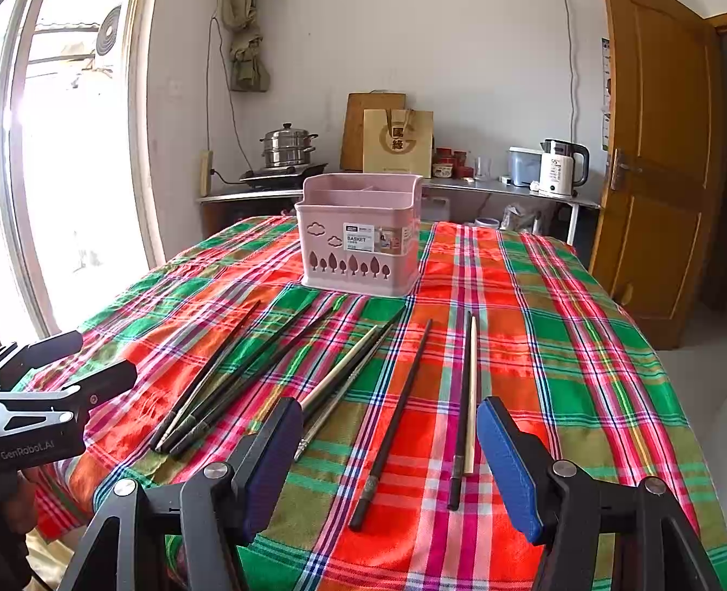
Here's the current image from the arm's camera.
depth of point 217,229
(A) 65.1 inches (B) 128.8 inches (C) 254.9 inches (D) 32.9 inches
A

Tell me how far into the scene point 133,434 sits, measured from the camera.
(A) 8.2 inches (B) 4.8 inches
A

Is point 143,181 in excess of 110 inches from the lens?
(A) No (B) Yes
A

